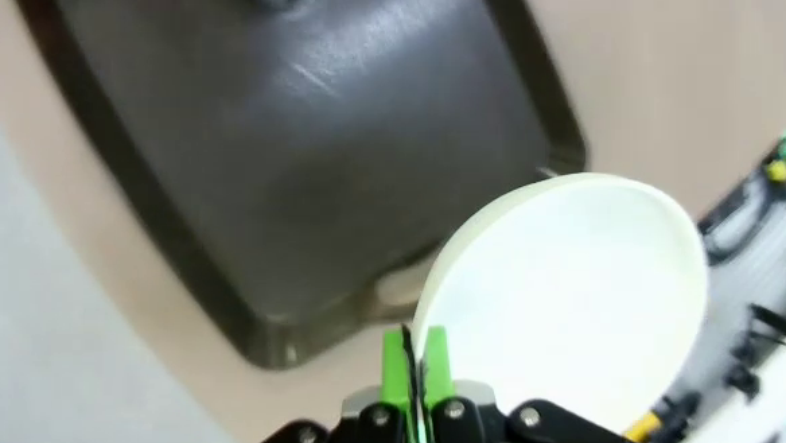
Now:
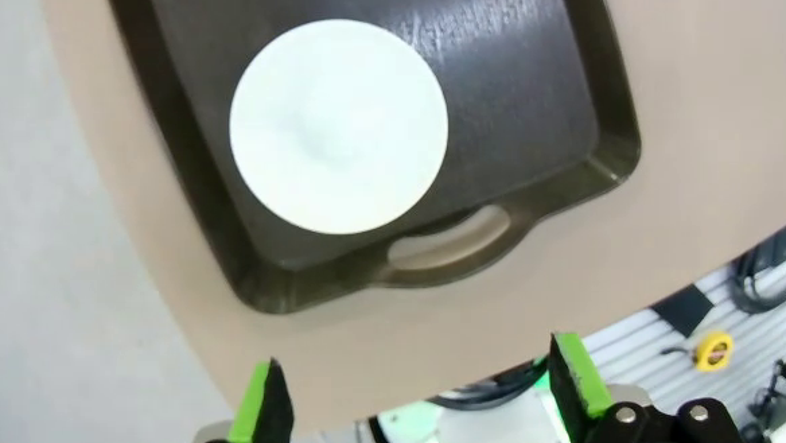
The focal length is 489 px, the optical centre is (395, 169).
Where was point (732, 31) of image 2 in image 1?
[659, 22]
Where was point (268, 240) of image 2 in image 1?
[260, 302]
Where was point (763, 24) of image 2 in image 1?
[687, 9]
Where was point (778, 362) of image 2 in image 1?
[750, 306]
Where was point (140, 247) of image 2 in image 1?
[137, 331]
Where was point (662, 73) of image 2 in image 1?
[599, 75]
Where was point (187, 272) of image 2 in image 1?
[188, 346]
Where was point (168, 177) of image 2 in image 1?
[152, 261]
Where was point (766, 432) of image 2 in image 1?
[752, 371]
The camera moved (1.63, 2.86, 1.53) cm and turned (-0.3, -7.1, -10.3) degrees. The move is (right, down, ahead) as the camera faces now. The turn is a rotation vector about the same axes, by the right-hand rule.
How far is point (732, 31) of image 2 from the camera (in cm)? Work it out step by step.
In image 1: (659, 22)
Lens distortion: too large to triangulate
Estimated depth ≈ 31.0 cm
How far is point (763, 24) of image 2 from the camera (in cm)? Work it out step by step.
In image 1: (687, 9)
Lens distortion: too large to triangulate
Estimated depth ≈ 31.1 cm
